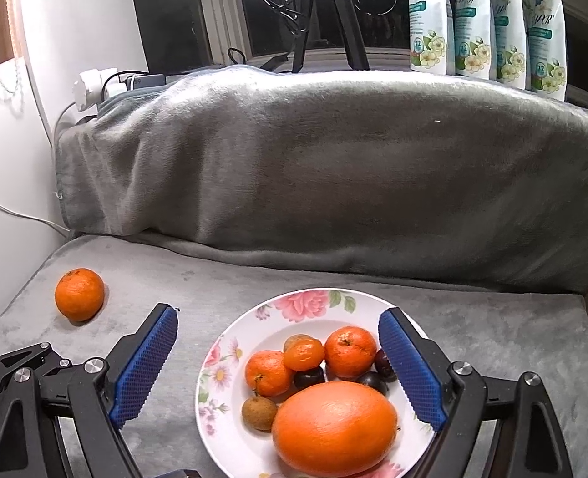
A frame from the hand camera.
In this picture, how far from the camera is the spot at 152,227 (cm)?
37.9 cm
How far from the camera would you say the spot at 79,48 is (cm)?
34.5 cm
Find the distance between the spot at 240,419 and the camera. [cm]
17.7 cm
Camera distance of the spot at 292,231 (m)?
0.293 m
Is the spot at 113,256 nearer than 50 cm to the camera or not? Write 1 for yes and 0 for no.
1
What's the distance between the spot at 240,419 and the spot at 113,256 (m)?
0.330 m
